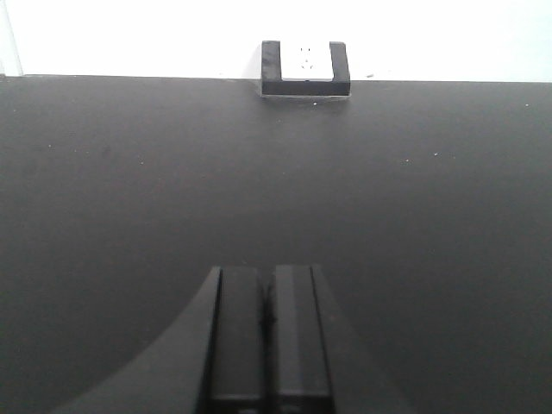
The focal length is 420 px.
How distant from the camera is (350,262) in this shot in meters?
0.352

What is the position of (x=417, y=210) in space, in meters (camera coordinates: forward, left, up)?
(0.420, -0.150, -0.022)

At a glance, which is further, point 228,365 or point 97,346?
point 97,346

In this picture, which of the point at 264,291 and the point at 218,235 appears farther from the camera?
the point at 218,235

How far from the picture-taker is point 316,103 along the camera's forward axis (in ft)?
2.224

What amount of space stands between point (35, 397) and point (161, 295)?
0.098 metres

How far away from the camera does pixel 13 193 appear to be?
0.427 meters

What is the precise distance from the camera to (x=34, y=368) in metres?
0.261

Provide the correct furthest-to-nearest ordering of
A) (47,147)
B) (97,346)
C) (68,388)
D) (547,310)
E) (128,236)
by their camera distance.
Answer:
(47,147), (128,236), (547,310), (97,346), (68,388)

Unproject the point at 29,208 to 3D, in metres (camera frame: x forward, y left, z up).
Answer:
(0.407, 0.225, -0.019)

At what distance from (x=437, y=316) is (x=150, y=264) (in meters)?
0.221

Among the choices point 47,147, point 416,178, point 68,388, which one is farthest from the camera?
point 47,147

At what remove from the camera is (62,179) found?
0.453 m

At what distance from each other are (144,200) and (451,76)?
25.08 inches

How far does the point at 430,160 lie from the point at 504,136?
147 millimetres

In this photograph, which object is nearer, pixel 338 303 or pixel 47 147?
pixel 338 303

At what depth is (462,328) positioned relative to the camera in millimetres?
296

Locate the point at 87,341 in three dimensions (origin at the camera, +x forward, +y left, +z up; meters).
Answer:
(0.279, 0.116, -0.100)

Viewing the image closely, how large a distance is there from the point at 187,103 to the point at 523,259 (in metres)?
0.491

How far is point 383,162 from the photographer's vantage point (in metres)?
0.508

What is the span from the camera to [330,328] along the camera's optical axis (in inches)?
3.53

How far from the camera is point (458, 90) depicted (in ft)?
2.462

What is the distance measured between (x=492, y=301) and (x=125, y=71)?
2.234 feet
